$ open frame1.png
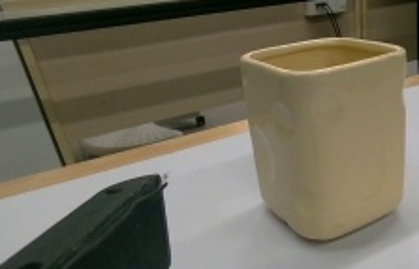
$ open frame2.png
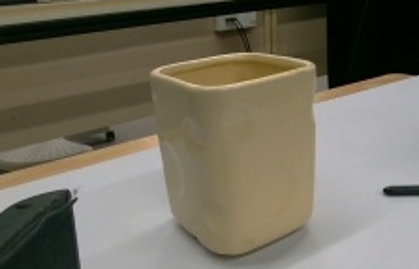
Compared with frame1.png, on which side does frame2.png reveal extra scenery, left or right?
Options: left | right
right
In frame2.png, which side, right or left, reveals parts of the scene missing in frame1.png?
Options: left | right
right
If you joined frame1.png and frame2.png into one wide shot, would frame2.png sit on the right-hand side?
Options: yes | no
yes
